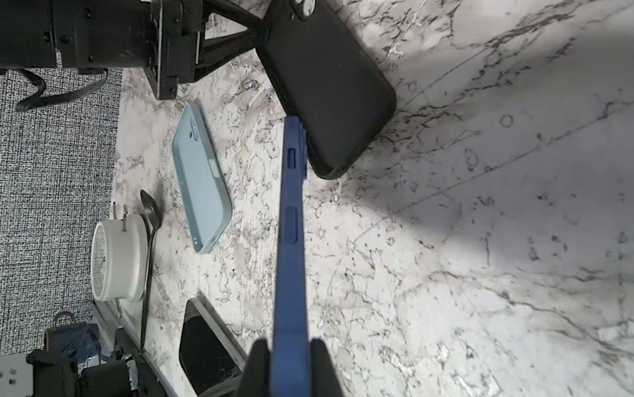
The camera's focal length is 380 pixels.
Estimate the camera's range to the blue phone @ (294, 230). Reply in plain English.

The depth at the blue phone @ (294, 230) is 4 inches.

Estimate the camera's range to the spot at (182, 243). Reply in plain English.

The depth at the spot at (182, 243) is 17 inches.

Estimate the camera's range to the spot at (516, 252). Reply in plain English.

The depth at the spot at (516, 252) is 7 inches.

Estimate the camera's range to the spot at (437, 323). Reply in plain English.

The depth at the spot at (437, 323) is 8 inches.

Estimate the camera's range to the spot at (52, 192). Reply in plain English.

The depth at the spot at (52, 192) is 27 inches.

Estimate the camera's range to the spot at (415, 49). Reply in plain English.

The depth at the spot at (415, 49) is 8 inches.

